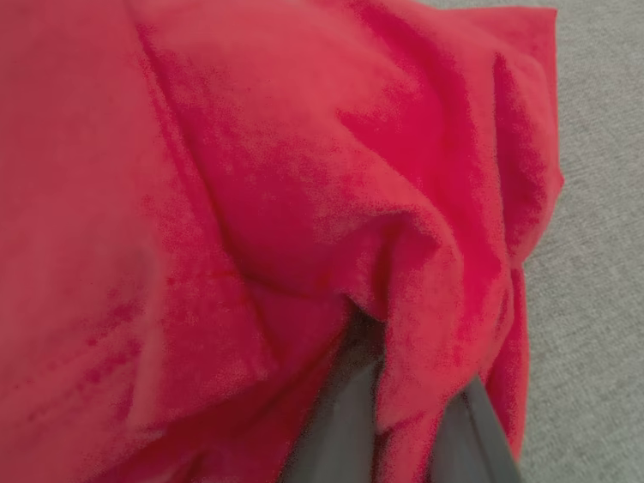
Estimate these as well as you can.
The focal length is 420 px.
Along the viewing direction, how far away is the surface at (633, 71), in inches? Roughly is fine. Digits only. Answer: 5
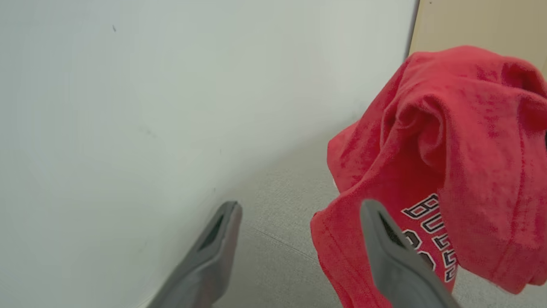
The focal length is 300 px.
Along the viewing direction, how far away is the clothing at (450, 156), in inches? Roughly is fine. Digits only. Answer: 6
